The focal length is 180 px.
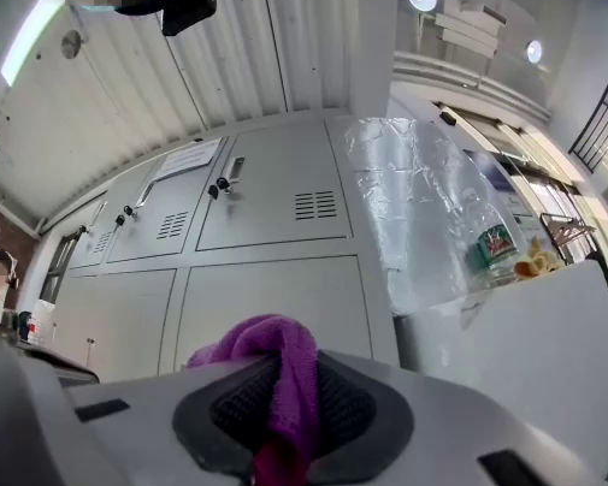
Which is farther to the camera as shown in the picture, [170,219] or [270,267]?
[170,219]

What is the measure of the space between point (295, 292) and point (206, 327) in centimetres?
13.0

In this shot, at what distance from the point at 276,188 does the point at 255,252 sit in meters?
0.139

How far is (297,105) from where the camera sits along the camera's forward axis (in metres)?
1.319

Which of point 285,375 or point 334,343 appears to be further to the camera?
point 334,343

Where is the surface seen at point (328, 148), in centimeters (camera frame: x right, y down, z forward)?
(5.5, -21.8, 39.5)

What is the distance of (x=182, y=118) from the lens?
4.073 feet

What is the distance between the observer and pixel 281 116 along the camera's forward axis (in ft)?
4.351

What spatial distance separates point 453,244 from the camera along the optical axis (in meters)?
0.295

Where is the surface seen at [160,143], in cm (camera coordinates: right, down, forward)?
(-136.7, -98.4, 137.8)

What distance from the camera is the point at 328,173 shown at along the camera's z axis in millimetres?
344

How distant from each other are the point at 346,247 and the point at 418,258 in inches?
5.79

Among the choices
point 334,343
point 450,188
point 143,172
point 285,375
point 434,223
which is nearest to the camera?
point 285,375

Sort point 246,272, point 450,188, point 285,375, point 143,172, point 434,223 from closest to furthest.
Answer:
point 285,375 < point 246,272 < point 434,223 < point 450,188 < point 143,172

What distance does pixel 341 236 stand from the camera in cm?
26.4

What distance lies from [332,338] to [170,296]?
0.250m

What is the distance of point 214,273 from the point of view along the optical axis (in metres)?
0.253

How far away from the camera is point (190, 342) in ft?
0.658

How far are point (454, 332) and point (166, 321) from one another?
36.1cm

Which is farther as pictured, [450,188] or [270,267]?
[450,188]

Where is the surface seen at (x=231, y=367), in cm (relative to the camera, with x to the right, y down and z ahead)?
(-3.4, 5.8, 7.1)

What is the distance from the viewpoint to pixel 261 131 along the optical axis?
19.15 inches

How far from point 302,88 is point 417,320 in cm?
166.3
